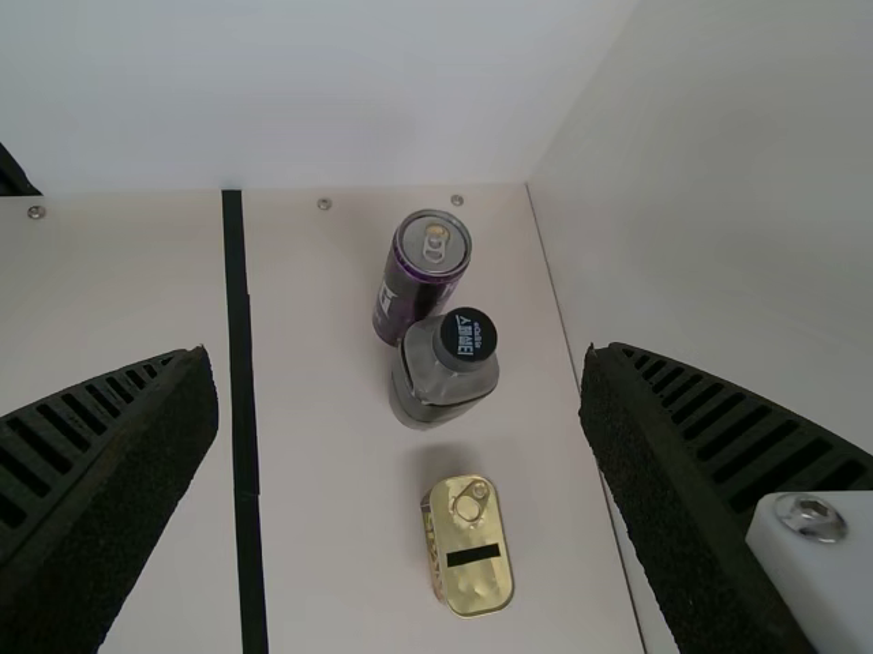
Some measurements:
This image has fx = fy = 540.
Planning a pinch grasp on the black cap: how wide is it?
Options: 0.038 m | 0.058 m | 0.024 m | 0.016 m
0.038 m
